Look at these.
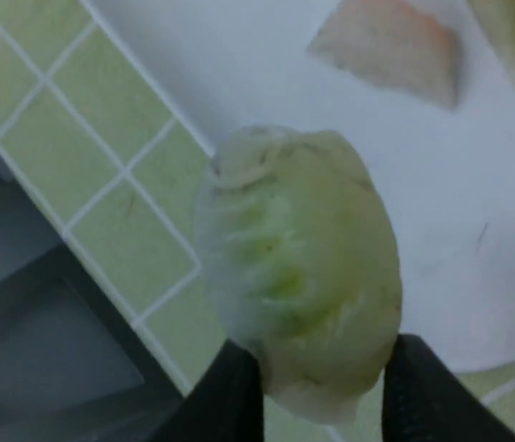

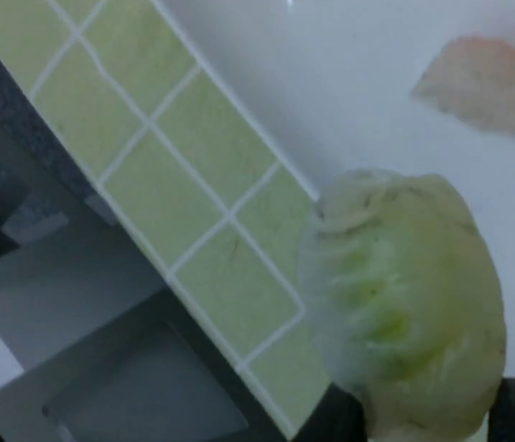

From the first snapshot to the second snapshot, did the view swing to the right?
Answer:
No.
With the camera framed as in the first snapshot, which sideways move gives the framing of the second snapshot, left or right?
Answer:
Left.
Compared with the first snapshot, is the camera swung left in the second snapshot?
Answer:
Yes.
